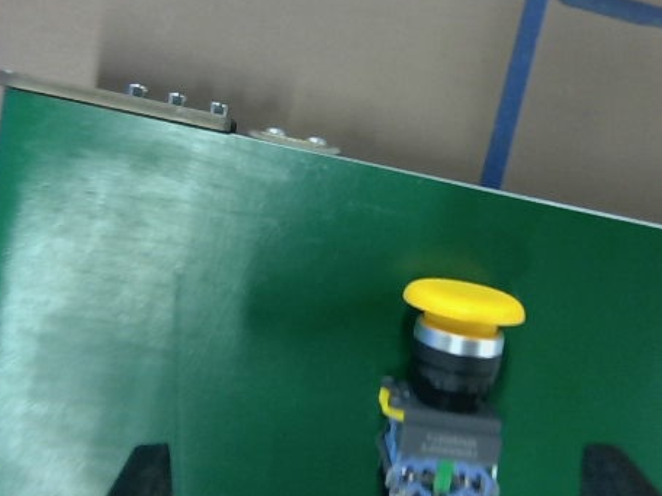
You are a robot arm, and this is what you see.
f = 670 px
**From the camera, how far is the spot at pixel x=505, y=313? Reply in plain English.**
Maybe 235mm.

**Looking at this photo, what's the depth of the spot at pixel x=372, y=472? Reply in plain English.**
The depth is 250mm.

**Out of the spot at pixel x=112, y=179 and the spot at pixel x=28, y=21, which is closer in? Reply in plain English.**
The spot at pixel x=112, y=179 is the nearer one.

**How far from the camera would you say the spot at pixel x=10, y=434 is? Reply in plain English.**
About 240mm from the camera.

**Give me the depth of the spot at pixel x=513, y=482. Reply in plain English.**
Looks like 254mm.

